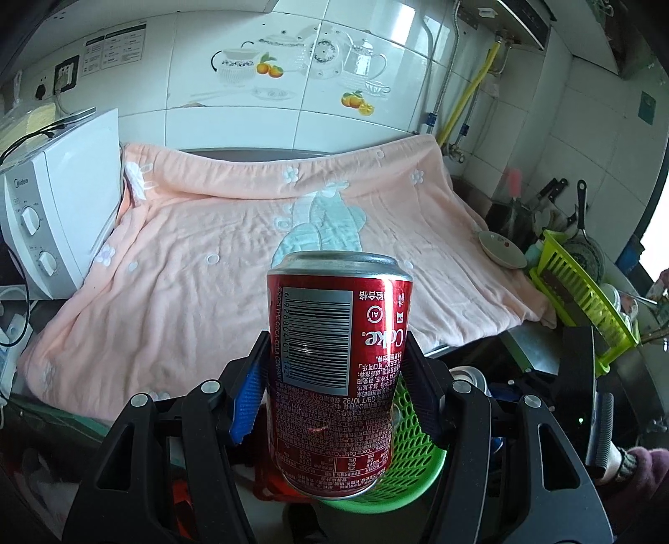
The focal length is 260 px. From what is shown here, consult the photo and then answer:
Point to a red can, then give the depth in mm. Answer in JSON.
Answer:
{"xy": [337, 368], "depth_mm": 81}

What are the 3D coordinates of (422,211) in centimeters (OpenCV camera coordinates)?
(25.1, -17.1, 71.3)

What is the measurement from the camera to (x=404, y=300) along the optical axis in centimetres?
9.2

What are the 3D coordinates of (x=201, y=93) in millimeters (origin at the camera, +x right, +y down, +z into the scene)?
(-302, -395, 415)

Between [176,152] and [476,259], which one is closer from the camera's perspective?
[176,152]

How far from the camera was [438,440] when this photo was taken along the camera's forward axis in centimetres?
6.2

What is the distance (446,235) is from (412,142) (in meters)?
0.282

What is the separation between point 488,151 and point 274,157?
0.724 m

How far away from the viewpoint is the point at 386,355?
86 millimetres

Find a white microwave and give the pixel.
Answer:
[54,209]

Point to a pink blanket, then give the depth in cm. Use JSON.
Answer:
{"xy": [234, 260], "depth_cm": 42.2}

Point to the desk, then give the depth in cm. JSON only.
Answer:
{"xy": [531, 347], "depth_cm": 43.3}

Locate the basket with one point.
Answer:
(406,435)

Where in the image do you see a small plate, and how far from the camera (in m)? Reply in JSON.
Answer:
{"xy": [502, 250], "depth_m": 0.699}

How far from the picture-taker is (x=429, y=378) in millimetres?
80

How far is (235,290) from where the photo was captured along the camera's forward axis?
37.4cm

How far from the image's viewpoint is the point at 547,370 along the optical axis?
0.389 meters

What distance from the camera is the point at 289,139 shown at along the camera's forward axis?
581 millimetres

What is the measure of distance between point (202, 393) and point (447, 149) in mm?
891

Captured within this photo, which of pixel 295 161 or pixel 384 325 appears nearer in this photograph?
pixel 384 325

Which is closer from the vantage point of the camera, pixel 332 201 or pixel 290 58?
pixel 290 58

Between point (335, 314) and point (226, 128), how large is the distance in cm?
60.2

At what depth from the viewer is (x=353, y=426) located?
0.081 metres
